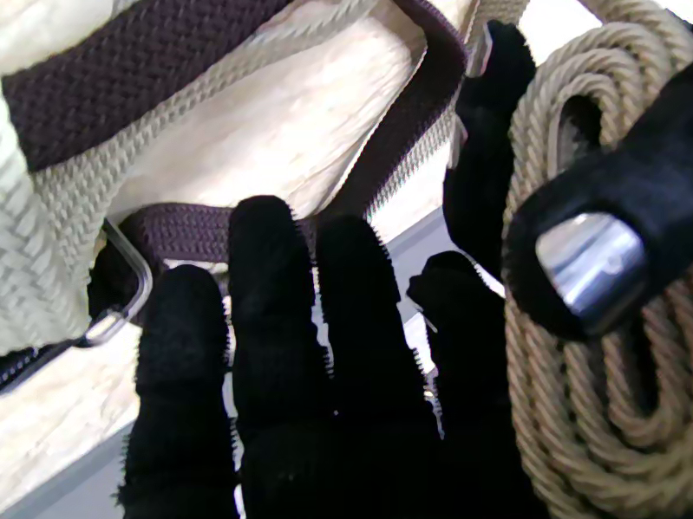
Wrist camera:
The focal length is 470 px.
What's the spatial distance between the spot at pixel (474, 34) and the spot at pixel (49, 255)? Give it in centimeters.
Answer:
Estimated: 28.7 cm.
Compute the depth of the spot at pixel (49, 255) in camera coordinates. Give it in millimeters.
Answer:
Looks like 107 mm.
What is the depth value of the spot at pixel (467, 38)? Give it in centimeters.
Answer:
Close to 31.3 cm.
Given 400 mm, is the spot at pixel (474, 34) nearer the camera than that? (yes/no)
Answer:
Yes
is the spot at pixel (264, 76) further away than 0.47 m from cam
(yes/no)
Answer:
No
